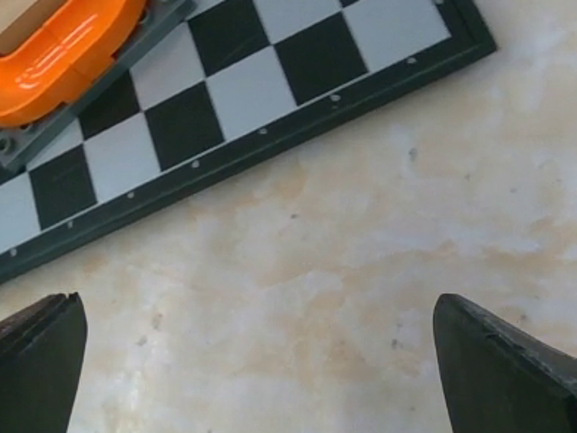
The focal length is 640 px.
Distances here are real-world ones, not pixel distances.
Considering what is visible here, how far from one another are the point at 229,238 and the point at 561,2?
0.596 feet

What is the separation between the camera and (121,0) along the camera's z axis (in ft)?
0.967

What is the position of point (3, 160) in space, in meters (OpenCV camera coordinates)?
(-0.146, -0.029, 0.320)

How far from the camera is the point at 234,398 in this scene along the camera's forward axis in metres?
0.284

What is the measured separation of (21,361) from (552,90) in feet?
0.790

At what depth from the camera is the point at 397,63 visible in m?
0.274

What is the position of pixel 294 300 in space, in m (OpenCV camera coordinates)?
(0.002, 0.038, 0.286)

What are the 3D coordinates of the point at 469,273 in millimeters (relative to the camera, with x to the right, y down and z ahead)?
(75, 24, 265)

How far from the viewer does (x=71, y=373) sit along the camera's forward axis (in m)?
0.138

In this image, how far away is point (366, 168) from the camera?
0.289 m

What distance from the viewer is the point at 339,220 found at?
0.944 feet

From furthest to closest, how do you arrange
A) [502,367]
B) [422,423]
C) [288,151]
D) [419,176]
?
1. [288,151]
2. [419,176]
3. [422,423]
4. [502,367]

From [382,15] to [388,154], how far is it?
0.061 metres

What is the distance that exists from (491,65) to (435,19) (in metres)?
0.033

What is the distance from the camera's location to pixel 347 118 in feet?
0.917

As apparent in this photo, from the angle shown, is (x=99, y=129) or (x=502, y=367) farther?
(x=99, y=129)

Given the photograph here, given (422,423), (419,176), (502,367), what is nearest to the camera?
(502,367)

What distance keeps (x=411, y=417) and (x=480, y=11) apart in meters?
0.182

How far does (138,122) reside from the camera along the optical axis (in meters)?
0.309

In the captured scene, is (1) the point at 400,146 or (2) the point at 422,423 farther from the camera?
(1) the point at 400,146

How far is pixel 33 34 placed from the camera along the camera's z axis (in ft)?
1.011

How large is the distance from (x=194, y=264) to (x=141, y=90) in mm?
91

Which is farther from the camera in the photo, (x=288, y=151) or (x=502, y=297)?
(x=288, y=151)
